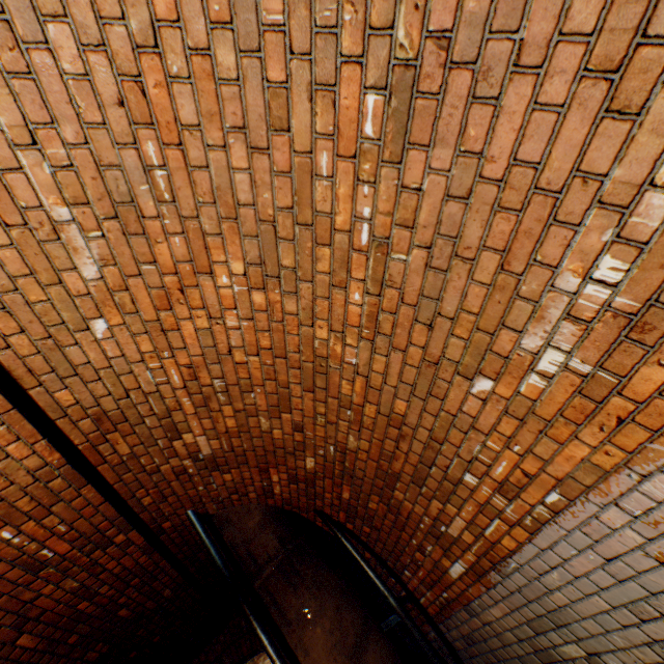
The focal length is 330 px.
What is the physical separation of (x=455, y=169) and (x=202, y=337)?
169 centimetres

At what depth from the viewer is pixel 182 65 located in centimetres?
123

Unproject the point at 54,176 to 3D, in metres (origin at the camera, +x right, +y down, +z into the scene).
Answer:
(-1.18, -0.66, 1.42)

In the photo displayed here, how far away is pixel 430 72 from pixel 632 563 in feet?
7.51

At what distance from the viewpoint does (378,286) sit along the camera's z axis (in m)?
1.67

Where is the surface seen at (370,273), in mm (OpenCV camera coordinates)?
(192, -289, 1639)

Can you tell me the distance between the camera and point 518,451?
5.70ft

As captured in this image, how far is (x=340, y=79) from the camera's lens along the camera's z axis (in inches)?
46.6

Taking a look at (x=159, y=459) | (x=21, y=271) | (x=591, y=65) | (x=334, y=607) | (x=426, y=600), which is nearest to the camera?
(x=591, y=65)

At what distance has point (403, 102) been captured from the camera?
1166 millimetres

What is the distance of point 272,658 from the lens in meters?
2.86

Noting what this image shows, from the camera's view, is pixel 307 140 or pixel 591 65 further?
pixel 307 140

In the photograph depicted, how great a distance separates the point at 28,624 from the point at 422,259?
4393 millimetres

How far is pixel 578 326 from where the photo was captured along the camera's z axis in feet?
4.11

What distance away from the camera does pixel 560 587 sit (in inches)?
78.5

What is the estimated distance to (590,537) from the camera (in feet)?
5.49

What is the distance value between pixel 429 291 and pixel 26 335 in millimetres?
2126

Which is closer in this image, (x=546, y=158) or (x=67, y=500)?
(x=546, y=158)

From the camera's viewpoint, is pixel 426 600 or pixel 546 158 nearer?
pixel 546 158

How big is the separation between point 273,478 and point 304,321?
2.18 m

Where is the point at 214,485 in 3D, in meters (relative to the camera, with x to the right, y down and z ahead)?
(-1.20, 1.56, 3.39)

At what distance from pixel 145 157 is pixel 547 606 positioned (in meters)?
3.44

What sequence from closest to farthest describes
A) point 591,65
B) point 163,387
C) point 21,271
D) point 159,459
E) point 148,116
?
point 591,65, point 148,116, point 21,271, point 163,387, point 159,459
